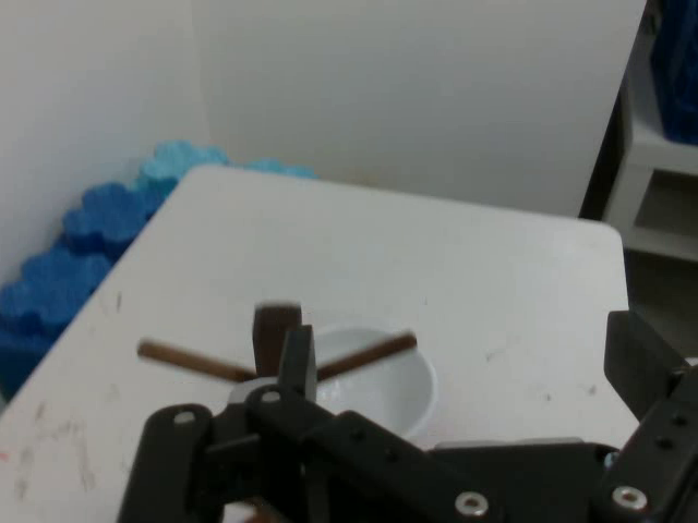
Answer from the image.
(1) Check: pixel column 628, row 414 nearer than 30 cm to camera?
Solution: no
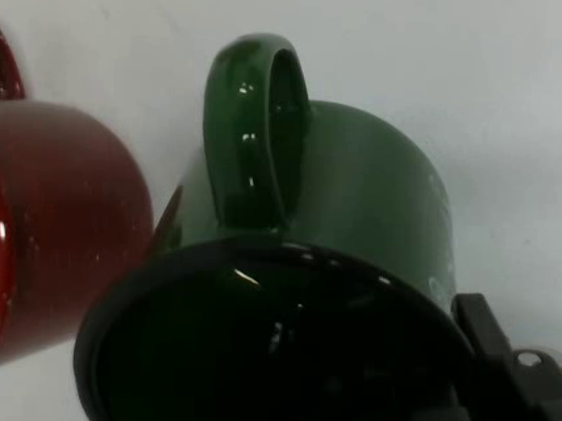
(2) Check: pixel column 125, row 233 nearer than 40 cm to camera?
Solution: yes
